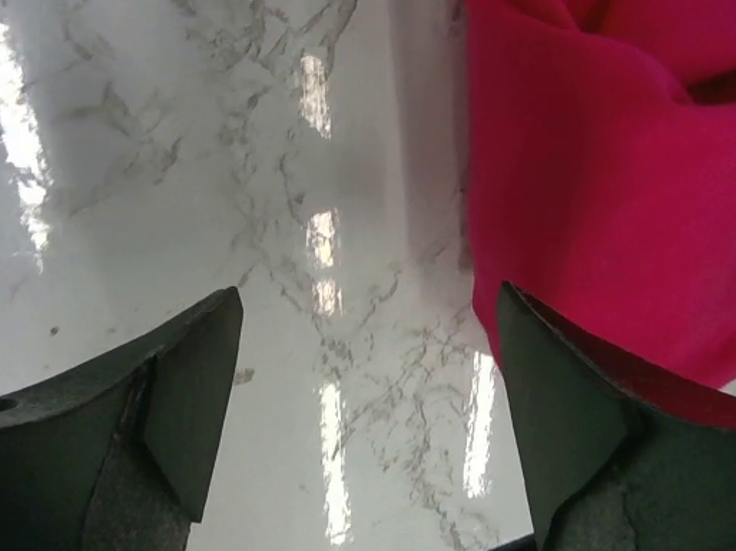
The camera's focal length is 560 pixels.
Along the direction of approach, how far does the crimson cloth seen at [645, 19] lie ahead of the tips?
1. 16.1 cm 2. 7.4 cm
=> 2
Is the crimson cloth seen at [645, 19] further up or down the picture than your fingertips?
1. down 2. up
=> 2
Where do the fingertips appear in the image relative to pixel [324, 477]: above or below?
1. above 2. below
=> 1
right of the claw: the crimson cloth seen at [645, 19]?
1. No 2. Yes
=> 2
